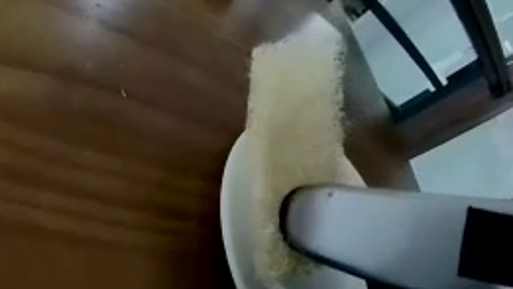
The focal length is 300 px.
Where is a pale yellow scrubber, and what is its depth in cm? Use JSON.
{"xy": [297, 75], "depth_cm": 9.9}
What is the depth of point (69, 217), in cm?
9.2
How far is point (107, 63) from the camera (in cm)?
12.9
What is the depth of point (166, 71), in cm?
15.3
